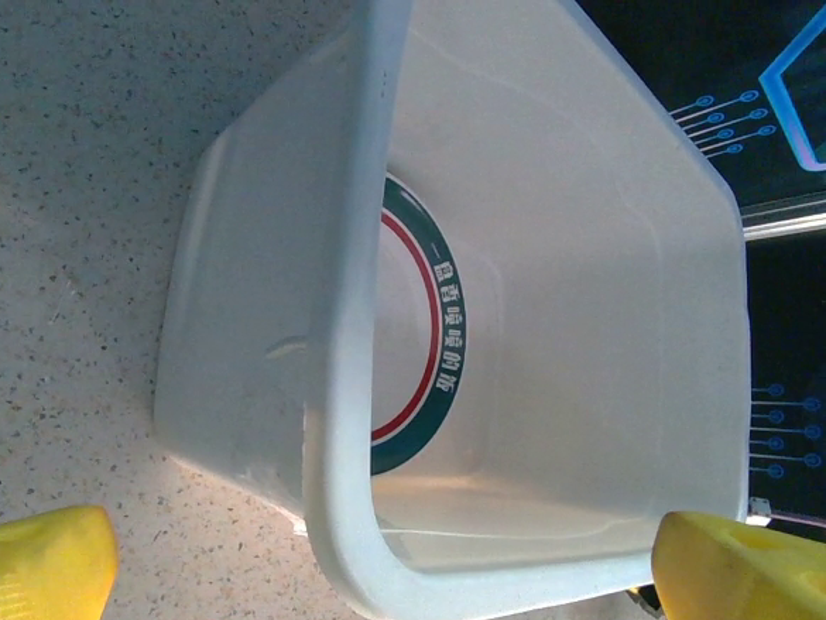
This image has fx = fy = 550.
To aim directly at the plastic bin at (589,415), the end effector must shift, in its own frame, down.
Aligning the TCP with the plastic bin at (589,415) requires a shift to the right.
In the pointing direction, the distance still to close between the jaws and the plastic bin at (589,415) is 27.0 cm.
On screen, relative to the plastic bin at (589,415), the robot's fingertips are lower.
